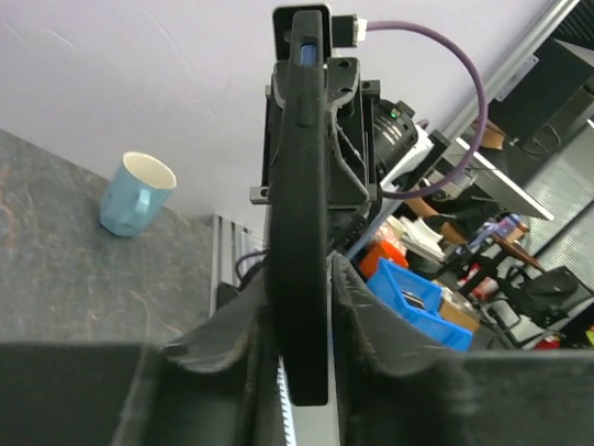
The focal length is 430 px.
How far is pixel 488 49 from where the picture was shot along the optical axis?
0.787 metres

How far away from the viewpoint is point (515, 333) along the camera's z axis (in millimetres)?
4023

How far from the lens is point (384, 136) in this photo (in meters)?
0.352

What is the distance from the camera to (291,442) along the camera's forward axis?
559mm

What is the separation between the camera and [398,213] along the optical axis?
1.587 m

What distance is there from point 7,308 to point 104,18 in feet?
1.482

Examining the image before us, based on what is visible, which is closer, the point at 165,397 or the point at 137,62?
the point at 165,397

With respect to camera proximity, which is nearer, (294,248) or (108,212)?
(294,248)

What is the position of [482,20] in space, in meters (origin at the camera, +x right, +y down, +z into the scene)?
(0.338, -0.369, 0.755)

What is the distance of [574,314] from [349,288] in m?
4.552

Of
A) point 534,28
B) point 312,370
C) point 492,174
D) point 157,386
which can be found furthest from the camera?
point 492,174

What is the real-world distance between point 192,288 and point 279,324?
60.0 cm

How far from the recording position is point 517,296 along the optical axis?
3.786 m

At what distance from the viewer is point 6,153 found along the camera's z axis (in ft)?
2.126

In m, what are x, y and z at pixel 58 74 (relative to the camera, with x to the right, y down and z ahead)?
(-0.383, -0.240, 0.692)

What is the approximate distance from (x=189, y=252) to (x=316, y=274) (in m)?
0.669

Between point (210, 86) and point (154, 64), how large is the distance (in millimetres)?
96

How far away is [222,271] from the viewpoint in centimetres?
74.9

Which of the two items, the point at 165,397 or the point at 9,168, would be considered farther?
the point at 9,168

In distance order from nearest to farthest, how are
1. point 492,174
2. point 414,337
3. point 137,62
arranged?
point 414,337
point 137,62
point 492,174

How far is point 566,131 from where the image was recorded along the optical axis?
462.7cm

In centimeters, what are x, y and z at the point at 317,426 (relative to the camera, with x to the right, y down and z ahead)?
(2.9, 28.4, 60.6)

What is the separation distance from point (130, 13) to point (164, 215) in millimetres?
332
